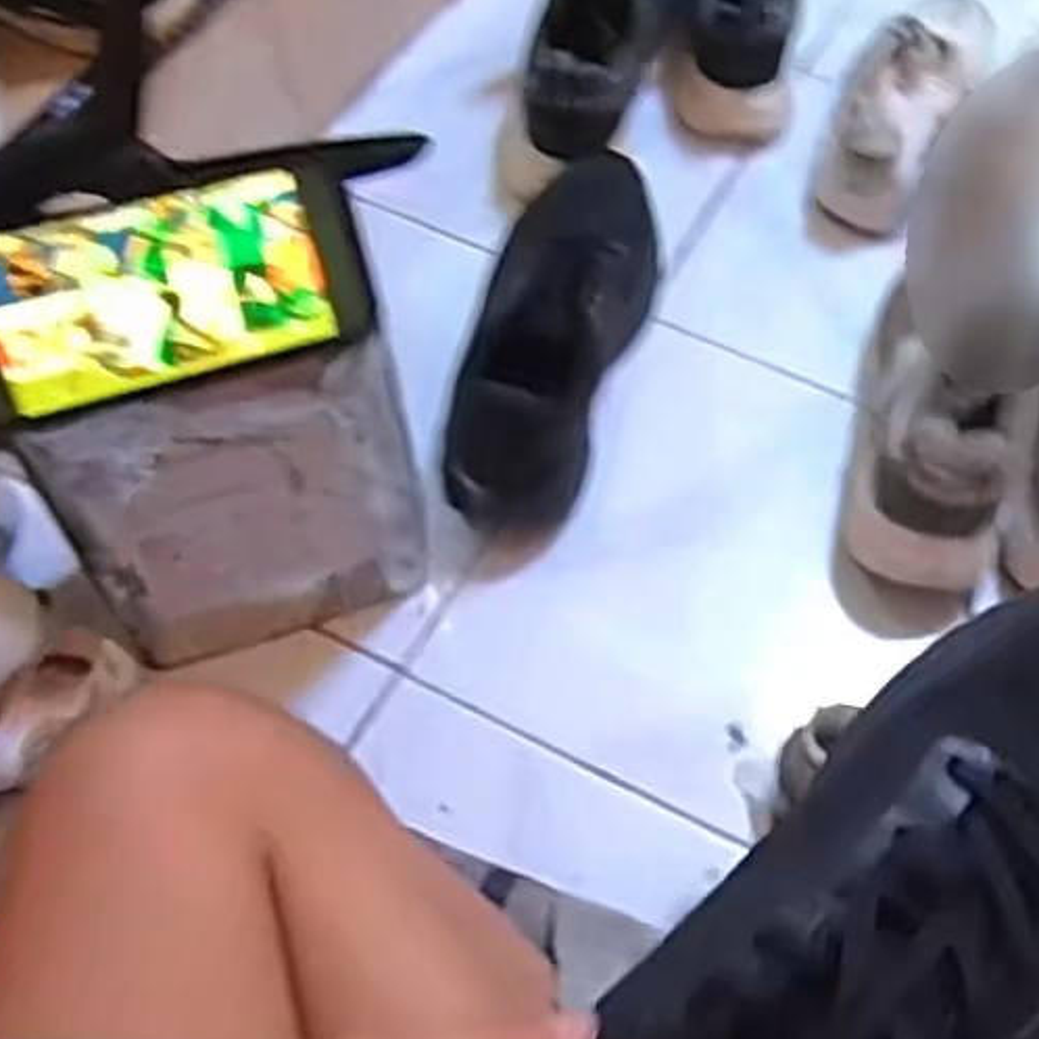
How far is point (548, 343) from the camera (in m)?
0.754
